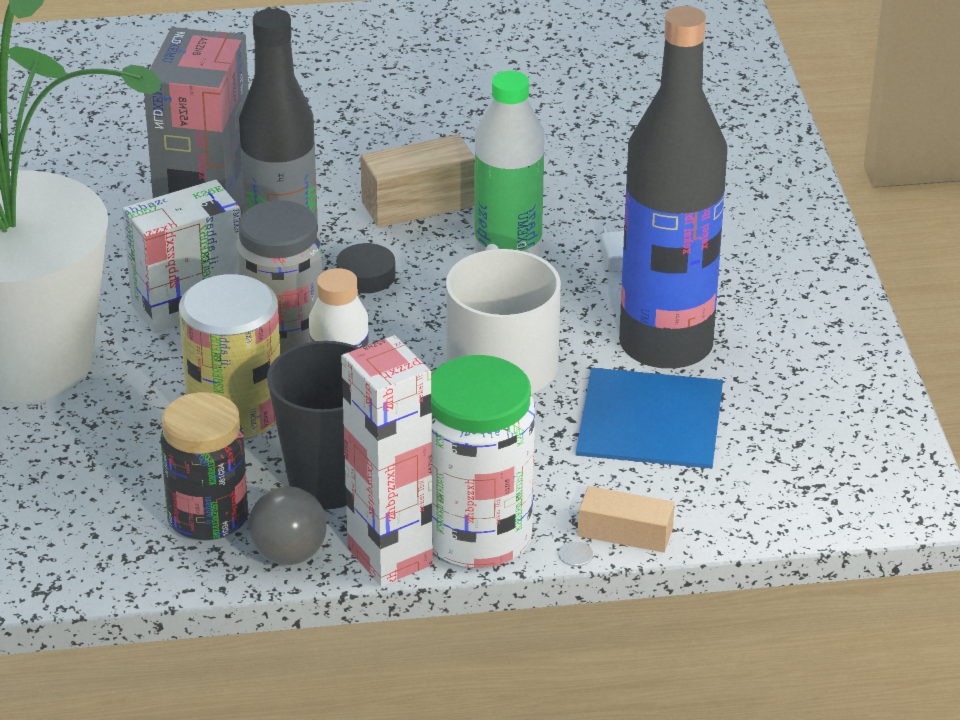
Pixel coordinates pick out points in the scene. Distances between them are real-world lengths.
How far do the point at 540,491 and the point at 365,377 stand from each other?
238mm

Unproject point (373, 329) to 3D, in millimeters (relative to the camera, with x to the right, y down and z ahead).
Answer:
(-86, -25, 2230)

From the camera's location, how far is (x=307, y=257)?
6.986 ft

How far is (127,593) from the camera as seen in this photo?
1.98 meters

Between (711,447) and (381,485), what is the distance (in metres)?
0.30

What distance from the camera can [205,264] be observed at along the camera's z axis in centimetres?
221.1

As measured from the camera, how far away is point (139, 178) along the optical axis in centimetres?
239.7

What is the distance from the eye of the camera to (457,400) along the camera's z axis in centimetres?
193.3

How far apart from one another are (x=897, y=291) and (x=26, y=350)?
5.176ft

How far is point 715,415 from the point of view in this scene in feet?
7.02

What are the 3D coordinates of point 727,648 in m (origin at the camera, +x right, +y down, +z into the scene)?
(0.262, 0.306, 2.930)

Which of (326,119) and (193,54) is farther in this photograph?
(326,119)

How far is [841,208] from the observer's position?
2.37m

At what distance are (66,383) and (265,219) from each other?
0.668 ft

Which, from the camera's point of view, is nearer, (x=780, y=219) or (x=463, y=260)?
(x=463, y=260)

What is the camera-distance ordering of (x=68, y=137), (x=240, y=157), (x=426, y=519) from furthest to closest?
(x=68, y=137) > (x=240, y=157) > (x=426, y=519)

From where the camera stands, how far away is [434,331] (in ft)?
7.31
